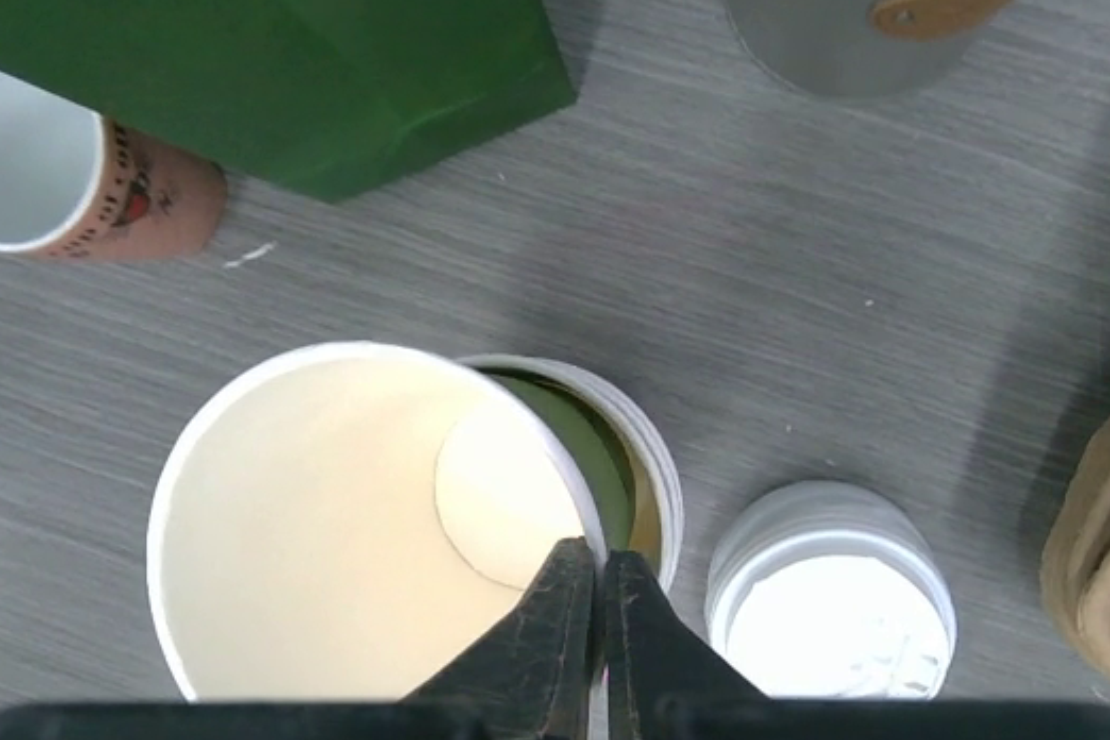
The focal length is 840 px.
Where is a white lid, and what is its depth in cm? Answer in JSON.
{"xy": [845, 626], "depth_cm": 29.9}
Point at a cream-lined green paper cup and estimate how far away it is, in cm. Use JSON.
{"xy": [362, 500], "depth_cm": 20.2}
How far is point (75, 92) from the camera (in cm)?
19.7
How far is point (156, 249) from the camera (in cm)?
31.8
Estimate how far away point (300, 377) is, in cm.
15.2
